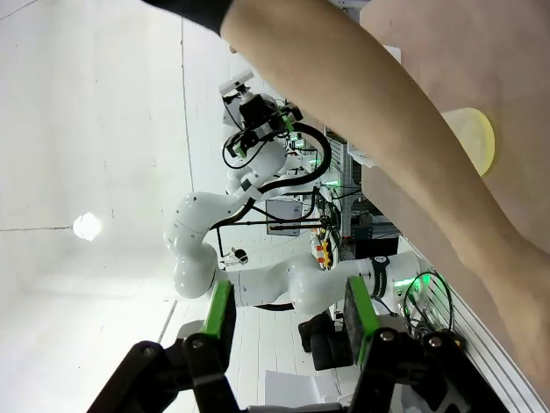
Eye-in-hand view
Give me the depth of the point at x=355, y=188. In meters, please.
Approx. 1.929 m

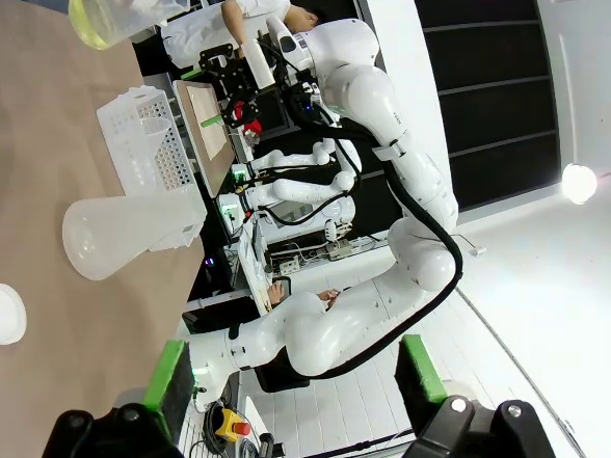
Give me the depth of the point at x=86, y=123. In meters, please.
Approx. 0.498 m

